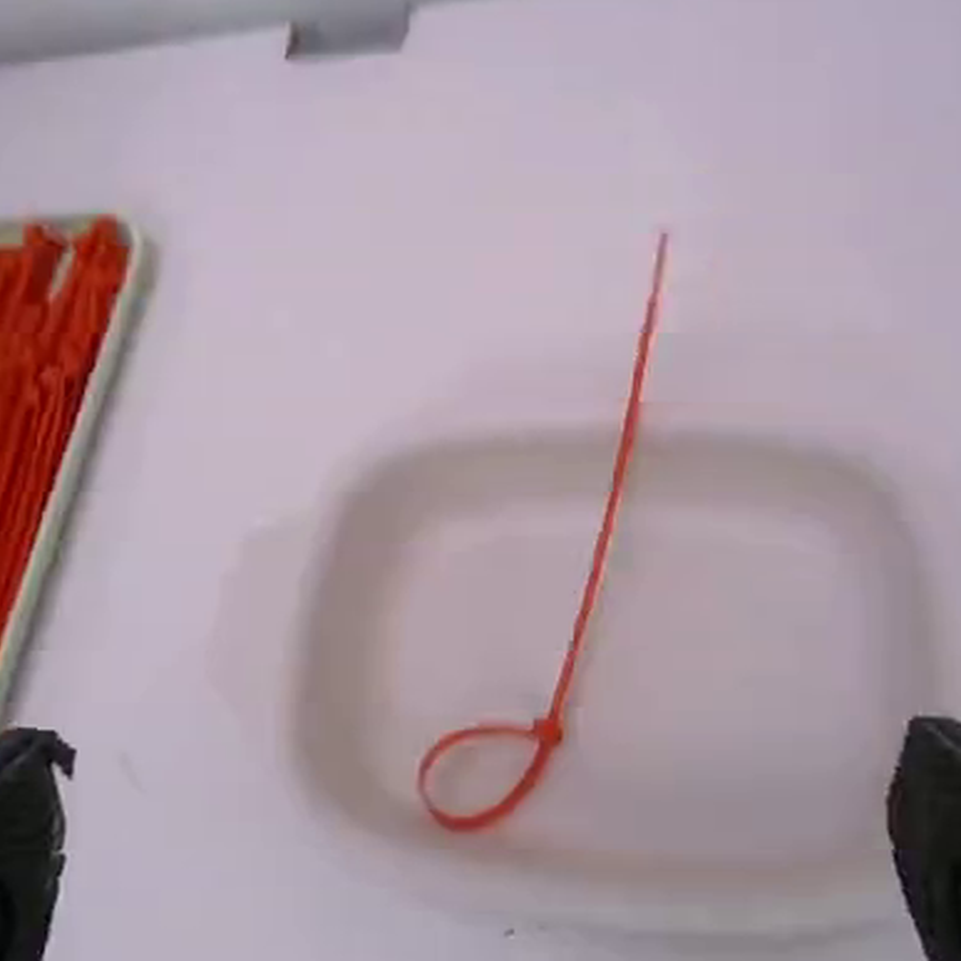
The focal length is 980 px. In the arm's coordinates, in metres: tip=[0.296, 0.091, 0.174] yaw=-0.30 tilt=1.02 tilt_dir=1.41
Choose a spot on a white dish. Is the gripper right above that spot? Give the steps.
White dish: pixel (401, 636)
Where the gripper would land: (648, 921)
Offset right in the picture ≈ -0.077 m
Offset up in the picture ≈ 0.090 m
Picture right, in the arm's axes = (cos(yaw), sin(yaw)) = (cos(-0.30), sin(-0.30)) = (0.955, -0.296)
Picture up, in the arm's axes = (-sin(yaw), cos(yaw)) = (0.296, 0.955)
Move = offset right · picture right + offset up · picture up = -0.077 · (0.955, -0.296) + 0.090 · (0.296, 0.955) = (-0.047, 0.109) m
Goal = tip + move = (0.296, 0.091) + (-0.047, 0.109) = (0.249, 0.200) m
Length of the move = √((-0.047)² + 0.109²) = 0.119 m
Lined up (within 0.02 m)? 0.119 ≥ 0.02, so no
